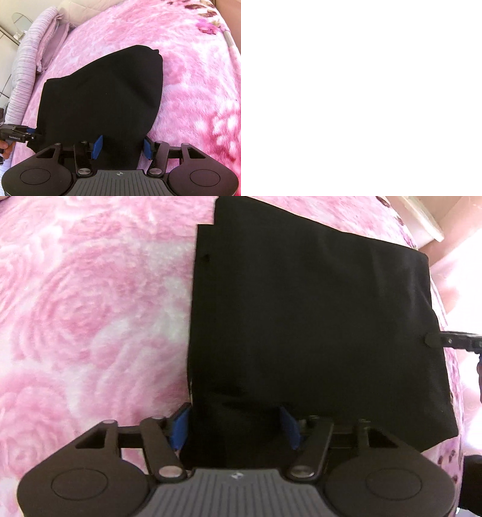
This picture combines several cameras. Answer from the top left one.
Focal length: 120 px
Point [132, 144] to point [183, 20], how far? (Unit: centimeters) 26.8
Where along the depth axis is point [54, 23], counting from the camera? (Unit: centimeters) 60.1
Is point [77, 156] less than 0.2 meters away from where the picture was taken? Yes.
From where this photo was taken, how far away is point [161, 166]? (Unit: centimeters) 5.9
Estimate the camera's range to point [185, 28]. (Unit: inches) 7.5
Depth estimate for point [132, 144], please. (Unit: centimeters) 12.9
